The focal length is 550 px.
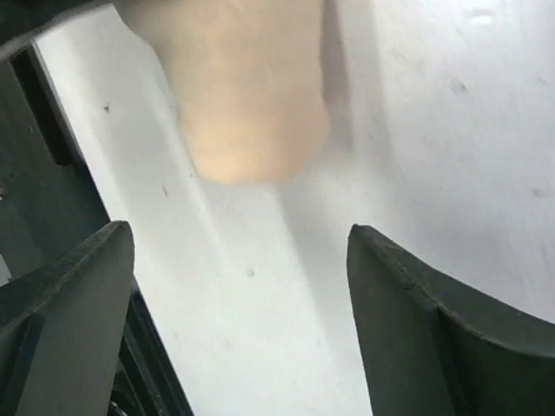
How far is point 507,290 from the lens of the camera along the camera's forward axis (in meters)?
0.183

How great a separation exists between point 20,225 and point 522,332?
14.18 inches

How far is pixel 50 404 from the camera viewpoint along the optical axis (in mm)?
87

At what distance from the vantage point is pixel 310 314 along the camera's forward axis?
24.3cm

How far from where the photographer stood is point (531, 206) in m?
0.166

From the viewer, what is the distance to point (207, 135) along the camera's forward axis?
15.8 centimetres

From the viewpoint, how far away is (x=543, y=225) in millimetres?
167

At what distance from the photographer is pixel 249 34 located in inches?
5.66

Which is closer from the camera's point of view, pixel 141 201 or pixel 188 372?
pixel 141 201

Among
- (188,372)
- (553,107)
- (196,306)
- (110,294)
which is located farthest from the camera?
(188,372)

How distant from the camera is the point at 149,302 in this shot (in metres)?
0.318

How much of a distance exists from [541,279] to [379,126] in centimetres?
6.9

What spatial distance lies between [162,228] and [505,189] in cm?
16.9

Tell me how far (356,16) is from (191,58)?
0.057 m

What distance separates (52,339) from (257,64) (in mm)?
90

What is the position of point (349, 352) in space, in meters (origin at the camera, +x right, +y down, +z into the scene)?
(0.030, 0.061, 0.239)

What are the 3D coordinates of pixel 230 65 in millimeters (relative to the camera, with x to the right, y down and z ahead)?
(-13, -39, 146)

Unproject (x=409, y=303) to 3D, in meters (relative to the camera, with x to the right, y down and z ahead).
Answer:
(0.022, 0.016, 0.095)

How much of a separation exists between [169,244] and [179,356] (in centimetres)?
8.0

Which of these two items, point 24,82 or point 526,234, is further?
point 24,82

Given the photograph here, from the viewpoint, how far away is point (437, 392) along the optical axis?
0.083 meters

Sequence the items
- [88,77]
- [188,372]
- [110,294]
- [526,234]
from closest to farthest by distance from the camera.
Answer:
[110,294] → [526,234] → [88,77] → [188,372]
